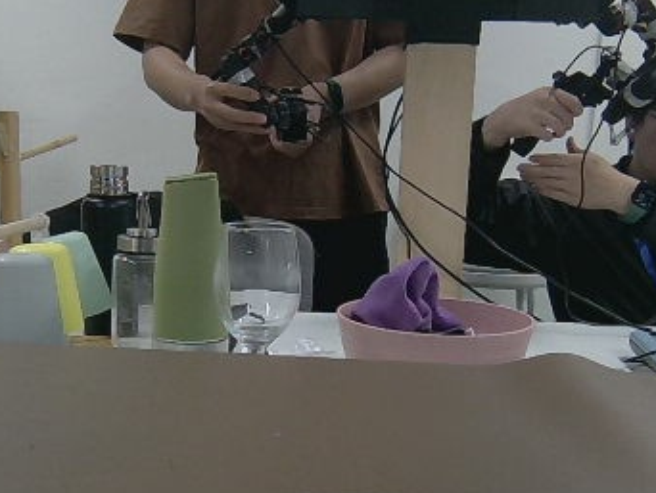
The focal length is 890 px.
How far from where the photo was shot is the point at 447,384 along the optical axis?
0.63 m

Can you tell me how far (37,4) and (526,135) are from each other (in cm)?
164.2

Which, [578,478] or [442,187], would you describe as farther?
[442,187]

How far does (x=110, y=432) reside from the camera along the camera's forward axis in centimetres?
49.9

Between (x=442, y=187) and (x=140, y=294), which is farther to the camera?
(x=442, y=187)

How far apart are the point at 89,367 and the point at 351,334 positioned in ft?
0.97

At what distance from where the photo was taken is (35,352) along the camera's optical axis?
672 millimetres

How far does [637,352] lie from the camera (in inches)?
45.11

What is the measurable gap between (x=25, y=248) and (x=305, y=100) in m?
0.82

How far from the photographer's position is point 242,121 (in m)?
1.55

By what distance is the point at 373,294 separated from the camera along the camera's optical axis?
887 millimetres

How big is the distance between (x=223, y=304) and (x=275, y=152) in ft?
3.05

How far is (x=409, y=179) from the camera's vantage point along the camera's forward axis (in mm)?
1270

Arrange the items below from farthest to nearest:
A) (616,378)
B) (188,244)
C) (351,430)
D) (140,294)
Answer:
(140,294) → (188,244) → (616,378) → (351,430)

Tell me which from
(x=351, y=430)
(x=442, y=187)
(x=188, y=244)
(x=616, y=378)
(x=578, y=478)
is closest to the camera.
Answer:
(x=578, y=478)

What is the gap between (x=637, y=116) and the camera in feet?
4.72

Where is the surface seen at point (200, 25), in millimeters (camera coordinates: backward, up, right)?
(-1688, 408, -238)

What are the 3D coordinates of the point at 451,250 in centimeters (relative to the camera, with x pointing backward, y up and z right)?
(-127.3, -0.6, 17.4)

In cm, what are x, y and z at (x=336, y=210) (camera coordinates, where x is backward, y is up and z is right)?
(-167.5, 6.7, 1.6)

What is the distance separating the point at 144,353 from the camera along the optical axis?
2.223 ft

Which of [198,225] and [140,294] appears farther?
[140,294]

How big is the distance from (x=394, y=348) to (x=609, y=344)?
1.737ft

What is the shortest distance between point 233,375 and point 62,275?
0.29m
